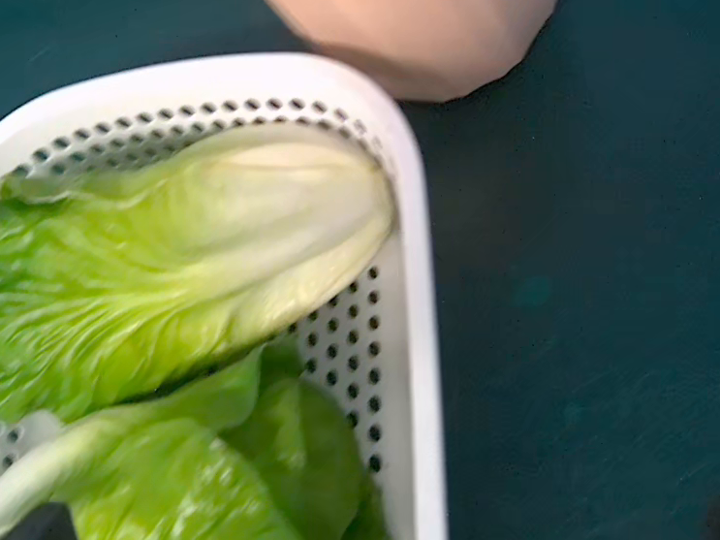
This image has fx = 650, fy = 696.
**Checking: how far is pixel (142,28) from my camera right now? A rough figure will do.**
43 cm

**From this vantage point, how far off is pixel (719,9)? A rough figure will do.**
33 cm

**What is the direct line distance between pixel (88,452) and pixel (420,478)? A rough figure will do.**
13 cm

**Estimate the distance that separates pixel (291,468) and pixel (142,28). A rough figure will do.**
32 cm

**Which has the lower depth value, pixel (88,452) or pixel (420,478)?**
pixel (420,478)

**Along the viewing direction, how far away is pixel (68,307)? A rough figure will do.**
27 cm

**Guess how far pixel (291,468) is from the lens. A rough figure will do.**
24 cm

